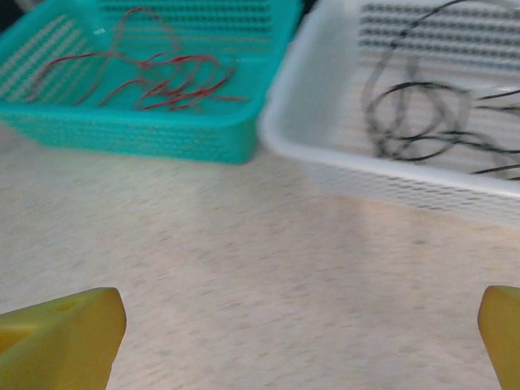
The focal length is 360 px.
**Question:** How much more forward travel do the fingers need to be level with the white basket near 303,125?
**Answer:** Approximately 10.6 inches.

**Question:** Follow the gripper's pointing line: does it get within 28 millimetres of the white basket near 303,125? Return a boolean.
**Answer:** false

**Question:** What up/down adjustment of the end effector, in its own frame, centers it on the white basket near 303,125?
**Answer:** Down 1.6 inches.

